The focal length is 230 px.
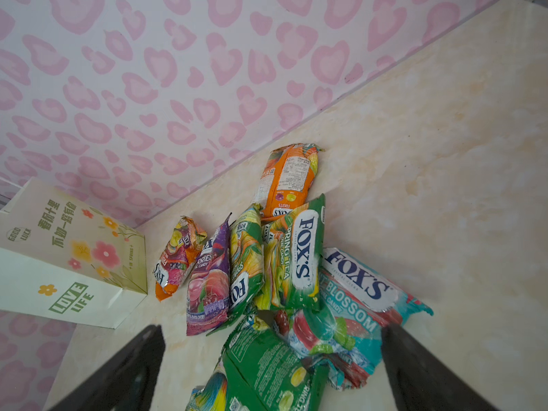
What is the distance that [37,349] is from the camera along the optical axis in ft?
2.006

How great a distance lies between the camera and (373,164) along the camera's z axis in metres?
0.348

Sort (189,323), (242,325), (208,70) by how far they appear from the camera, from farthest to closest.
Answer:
(208,70)
(189,323)
(242,325)

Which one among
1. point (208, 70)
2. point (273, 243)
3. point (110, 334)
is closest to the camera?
point (273, 243)

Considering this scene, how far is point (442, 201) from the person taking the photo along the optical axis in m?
0.271

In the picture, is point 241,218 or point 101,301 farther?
point 101,301

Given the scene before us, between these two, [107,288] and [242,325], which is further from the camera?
[107,288]

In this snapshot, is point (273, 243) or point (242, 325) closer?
point (242, 325)

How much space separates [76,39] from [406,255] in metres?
0.610

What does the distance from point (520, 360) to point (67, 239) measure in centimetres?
64.8

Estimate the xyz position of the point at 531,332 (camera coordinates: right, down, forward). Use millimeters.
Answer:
(207, 95, 188)

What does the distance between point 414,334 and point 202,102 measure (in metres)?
0.507

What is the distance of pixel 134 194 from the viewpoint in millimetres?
668

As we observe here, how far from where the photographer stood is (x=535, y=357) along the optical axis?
181mm

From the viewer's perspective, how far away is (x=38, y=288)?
15.55 inches

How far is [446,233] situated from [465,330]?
9.0 centimetres

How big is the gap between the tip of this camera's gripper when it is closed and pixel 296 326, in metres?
0.187

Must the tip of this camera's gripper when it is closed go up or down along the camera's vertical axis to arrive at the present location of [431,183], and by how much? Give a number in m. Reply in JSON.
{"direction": "up", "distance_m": 0.077}

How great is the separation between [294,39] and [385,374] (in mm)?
479

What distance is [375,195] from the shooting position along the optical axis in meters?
0.323

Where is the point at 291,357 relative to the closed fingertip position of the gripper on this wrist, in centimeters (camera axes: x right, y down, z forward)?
(2.0, 10.1, 15.1)

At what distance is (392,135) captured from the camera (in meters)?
0.355

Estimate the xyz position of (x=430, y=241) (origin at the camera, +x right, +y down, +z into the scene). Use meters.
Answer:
(0.174, 0.037, 0.258)

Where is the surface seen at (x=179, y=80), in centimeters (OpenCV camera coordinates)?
(-18.7, -23.2, 45.5)

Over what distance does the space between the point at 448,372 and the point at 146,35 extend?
539 mm

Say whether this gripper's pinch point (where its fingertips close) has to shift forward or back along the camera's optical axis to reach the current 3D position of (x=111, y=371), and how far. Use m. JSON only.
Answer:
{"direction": "back", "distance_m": 0.027}

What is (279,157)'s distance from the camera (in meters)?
0.427
